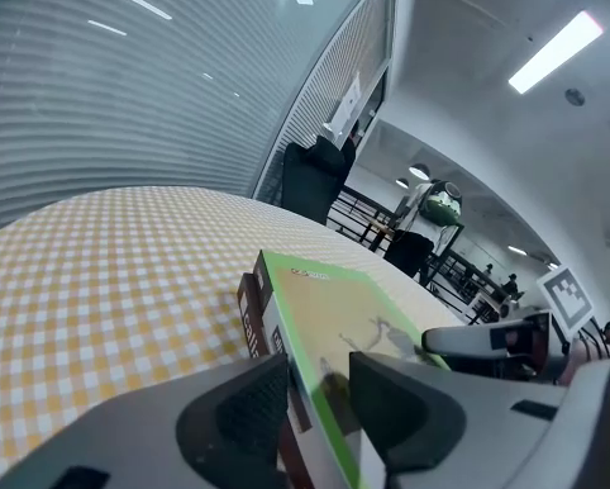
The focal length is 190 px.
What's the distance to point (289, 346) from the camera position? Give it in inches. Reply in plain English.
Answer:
Point (289, 346) is at a depth of 4.3 inches.
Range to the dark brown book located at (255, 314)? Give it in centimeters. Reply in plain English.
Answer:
Seen from the camera, the dark brown book located at (255, 314) lies at a depth of 15.5 centimeters.
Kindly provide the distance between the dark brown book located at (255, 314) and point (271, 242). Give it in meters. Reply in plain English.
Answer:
The vector from the dark brown book located at (255, 314) to point (271, 242) has a length of 0.230 meters.
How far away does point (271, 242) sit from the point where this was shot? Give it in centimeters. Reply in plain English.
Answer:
The z-distance from the camera to point (271, 242) is 37.5 centimeters.
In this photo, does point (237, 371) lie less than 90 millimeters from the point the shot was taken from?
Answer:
Yes
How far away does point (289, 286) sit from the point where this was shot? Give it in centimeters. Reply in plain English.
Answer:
The camera is separated from point (289, 286) by 15.8 centimeters.
